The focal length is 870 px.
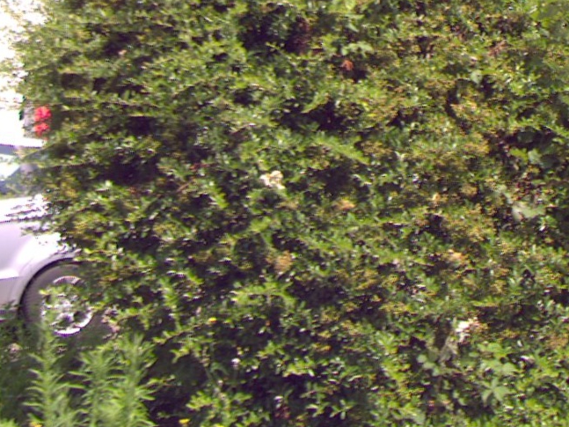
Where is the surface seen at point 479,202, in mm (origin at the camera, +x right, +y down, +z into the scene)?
(648, -37, 2912)

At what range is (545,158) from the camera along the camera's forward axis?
300cm

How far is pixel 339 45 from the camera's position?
2.91 metres

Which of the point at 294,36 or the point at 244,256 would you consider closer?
the point at 244,256

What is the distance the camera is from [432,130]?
114 inches

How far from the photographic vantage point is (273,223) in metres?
2.68

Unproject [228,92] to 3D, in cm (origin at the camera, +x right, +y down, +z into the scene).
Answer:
(-18, -37, 276)

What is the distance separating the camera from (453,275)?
282 cm

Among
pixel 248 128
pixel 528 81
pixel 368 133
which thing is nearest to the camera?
pixel 248 128

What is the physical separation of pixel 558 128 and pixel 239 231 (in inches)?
50.6

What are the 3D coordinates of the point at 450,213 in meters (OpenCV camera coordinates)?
(0.55, 0.00, 2.90)

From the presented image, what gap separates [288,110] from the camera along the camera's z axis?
2771 millimetres

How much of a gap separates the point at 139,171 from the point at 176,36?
46cm

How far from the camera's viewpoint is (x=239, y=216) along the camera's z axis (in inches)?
106

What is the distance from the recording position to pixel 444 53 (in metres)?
3.01

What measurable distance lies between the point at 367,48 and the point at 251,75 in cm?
41

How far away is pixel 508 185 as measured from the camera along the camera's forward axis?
2.98m

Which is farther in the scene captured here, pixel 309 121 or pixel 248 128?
pixel 309 121

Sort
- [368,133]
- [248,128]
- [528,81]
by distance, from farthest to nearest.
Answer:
[528,81] > [368,133] > [248,128]

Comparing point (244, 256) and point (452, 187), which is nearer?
point (244, 256)

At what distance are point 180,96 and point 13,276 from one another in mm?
4118

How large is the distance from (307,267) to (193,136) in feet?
1.76

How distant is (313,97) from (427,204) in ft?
1.64
